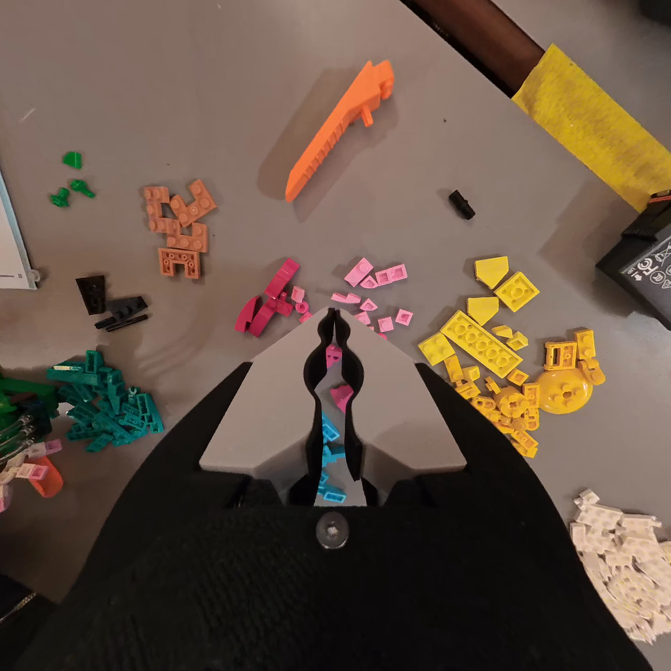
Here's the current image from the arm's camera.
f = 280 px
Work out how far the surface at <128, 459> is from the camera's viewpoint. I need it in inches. Maybe 9.1 inches.
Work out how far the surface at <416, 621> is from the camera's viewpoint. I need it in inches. Maybe 1.6 inches.
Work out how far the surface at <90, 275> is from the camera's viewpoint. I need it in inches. Maybe 7.3 inches.
